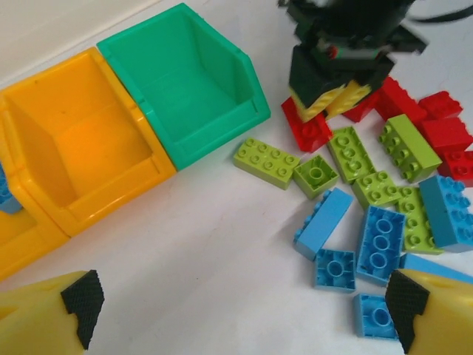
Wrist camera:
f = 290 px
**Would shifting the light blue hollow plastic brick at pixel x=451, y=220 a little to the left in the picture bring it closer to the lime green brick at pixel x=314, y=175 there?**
yes

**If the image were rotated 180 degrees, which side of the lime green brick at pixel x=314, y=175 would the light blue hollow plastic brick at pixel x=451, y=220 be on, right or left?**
left

